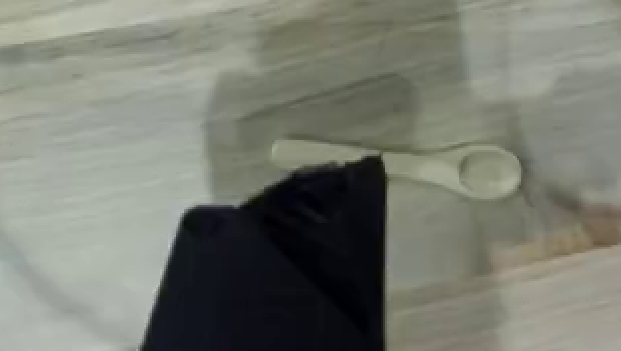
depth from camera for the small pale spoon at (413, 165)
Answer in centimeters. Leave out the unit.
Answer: 32.3
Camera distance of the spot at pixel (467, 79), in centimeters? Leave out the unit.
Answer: 31.9
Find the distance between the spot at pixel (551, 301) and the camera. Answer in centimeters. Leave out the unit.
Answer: 34.4
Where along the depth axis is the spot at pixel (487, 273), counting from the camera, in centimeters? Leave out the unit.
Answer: 33.9
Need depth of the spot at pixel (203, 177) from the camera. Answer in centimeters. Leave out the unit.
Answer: 32.4
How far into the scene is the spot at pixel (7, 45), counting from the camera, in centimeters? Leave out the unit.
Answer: 30.9
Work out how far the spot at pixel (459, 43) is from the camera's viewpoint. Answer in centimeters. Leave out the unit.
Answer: 31.6
